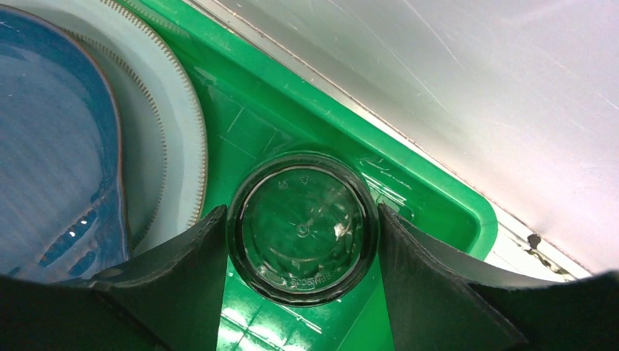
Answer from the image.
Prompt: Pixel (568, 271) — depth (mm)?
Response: 249 millimetres.

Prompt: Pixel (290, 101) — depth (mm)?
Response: 157 millimetres.

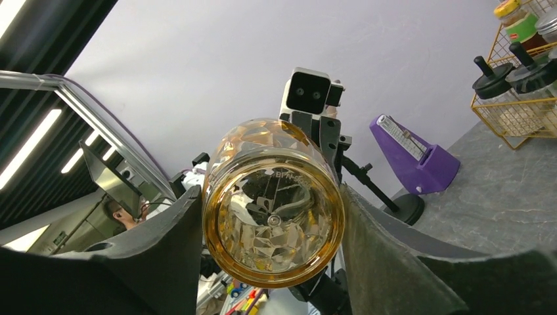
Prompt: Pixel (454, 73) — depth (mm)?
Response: 747 millimetres.

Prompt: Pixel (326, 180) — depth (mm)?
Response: 121 millimetres.

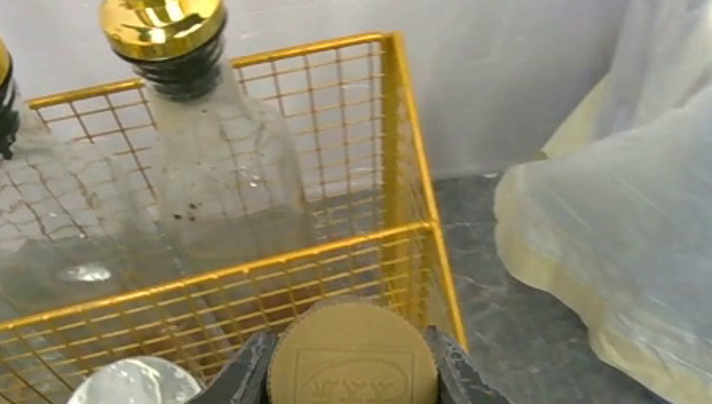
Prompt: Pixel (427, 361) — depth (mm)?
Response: 113 millimetres.

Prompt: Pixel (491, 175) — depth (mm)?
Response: 530 millimetres.

